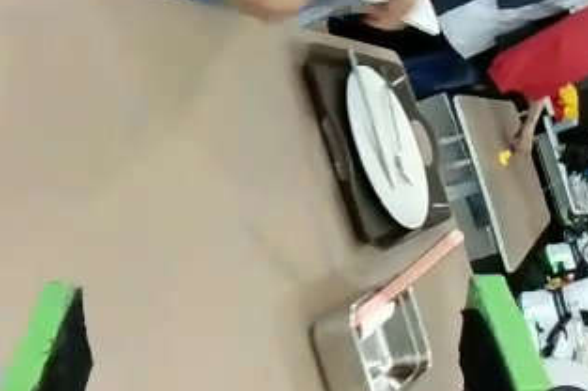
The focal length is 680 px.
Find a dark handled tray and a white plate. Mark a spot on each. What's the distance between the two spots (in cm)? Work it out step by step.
Dark handled tray: pixel (325, 68), depth: about 94.1 cm
White plate: pixel (404, 194), depth: about 99.3 cm
Difference in the image plane: about 22.0 cm
Depth difference = 99.3 - 94.1 = 5.2 cm
Total distance = sqrt(difference in the image plane^2 + depth difference^2) = sqrt(22.0^2 + 5.2^2) = 22.6 cm
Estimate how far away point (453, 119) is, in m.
2.041
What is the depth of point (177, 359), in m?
0.497
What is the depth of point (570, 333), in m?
1.993
